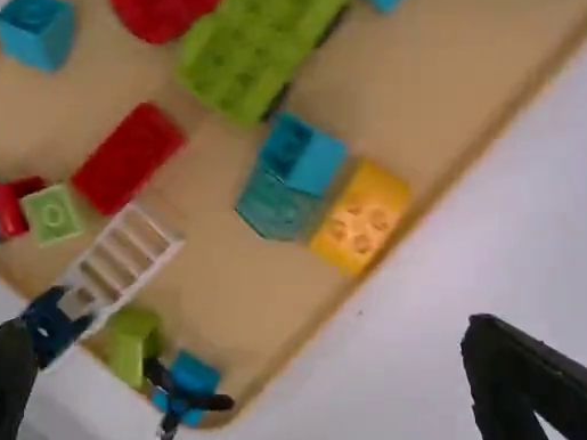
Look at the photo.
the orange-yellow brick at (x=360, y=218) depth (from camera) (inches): 9
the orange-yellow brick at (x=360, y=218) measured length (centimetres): 6
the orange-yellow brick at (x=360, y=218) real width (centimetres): 4
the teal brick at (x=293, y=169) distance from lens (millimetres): 230
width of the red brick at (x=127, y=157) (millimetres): 35
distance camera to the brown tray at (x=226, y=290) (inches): 11
